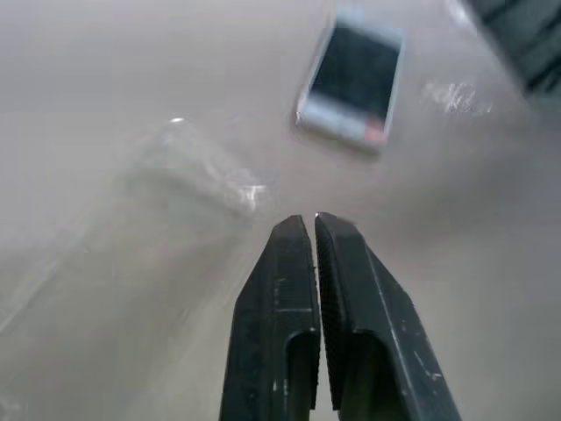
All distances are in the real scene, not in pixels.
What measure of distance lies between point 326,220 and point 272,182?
3.49 inches

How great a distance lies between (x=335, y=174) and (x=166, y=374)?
121 millimetres

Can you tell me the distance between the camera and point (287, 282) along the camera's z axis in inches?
2.61

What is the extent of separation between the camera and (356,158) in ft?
0.629

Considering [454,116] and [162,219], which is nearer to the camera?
[162,219]

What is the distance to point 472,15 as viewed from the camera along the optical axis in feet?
0.963

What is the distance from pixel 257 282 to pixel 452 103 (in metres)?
0.219

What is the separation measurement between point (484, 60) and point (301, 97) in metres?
0.168

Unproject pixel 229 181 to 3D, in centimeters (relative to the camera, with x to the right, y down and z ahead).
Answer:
(-2.5, -1.4, 16.7)

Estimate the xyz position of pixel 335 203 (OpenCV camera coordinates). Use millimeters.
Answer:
(27, -4, 176)

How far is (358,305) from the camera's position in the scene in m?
0.062

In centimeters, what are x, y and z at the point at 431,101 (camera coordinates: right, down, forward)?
(9.9, -7.3, 22.7)

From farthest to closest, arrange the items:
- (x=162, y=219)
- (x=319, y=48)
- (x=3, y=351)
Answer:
(x=319, y=48), (x=162, y=219), (x=3, y=351)

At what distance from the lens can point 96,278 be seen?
0.135 m

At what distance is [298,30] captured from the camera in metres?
0.223

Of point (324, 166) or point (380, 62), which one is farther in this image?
point (380, 62)

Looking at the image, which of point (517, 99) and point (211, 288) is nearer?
point (211, 288)

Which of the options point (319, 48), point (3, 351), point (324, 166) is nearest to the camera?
point (3, 351)

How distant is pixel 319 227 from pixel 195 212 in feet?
0.275

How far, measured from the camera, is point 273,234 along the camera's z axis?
0.265ft

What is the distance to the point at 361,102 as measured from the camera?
207 millimetres

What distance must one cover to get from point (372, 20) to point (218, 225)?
0.643ft

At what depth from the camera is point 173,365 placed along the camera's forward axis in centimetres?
12.7
